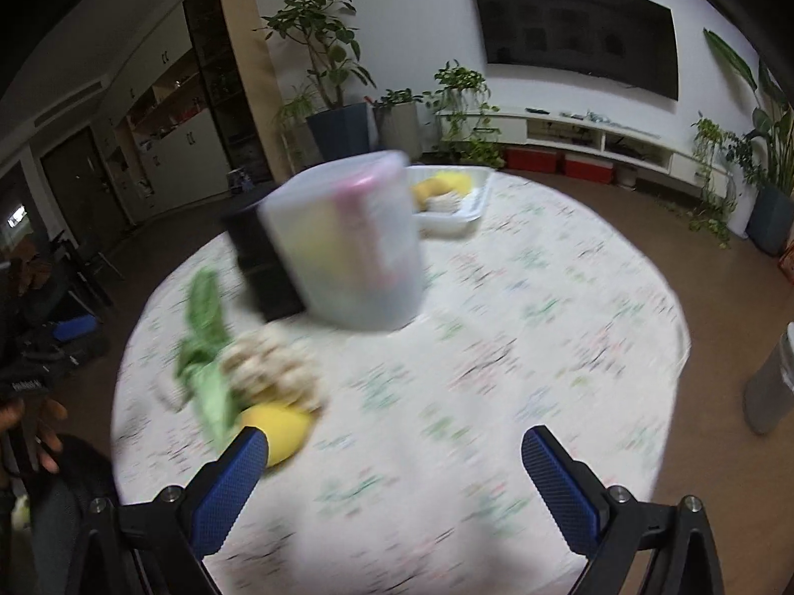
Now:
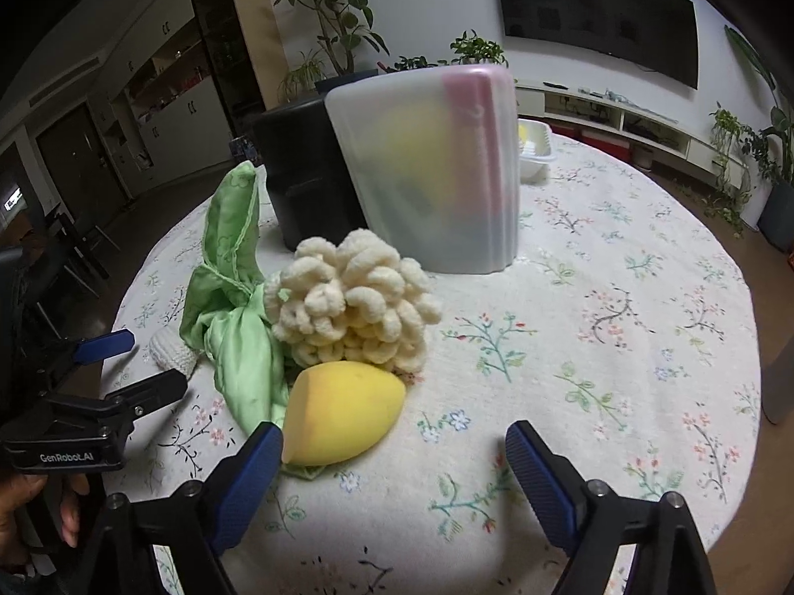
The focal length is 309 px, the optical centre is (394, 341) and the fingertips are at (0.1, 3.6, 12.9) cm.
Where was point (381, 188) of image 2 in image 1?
[306, 273]
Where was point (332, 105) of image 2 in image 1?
[265, 213]
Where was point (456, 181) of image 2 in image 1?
[351, 269]
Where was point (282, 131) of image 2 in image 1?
[236, 227]
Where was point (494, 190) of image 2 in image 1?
[378, 275]
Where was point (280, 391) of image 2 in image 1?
[235, 417]
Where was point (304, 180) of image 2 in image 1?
[257, 263]
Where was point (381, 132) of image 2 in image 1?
[298, 234]
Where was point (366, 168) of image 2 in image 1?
[293, 258]
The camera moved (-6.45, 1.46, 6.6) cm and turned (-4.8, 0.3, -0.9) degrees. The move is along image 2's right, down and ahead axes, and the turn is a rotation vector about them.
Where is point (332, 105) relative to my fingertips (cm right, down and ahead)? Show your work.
Match in image 1: (265, 213)
Lens distortion: too large to triangulate
Depth by eye ≈ 13.1 cm
Right of the camera ≈ -3.4 cm
Down from the camera ≈ -13.0 cm
Offset = (right, down, depth) - fingertips = (-3.4, -13.0, 13.1) - (0.1, 3.6, 12.9) = (-3.5, -16.6, 0.2) cm
If I closed now, would that point be between the fingertips? no
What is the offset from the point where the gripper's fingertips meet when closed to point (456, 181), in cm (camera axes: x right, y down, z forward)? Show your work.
Match in image 1: (351, 269)
Lens distortion: too large to triangulate
Depth by eye ≈ 14.4 cm
Right of the camera ≈ 3.2 cm
Down from the camera ≈ -8.4 cm
Offset = (right, down, depth) - fingertips = (3.2, -8.4, 14.4) - (0.1, 3.6, 12.9) = (3.1, -12.0, 1.5) cm
If I closed now, would that point be between the fingertips? no
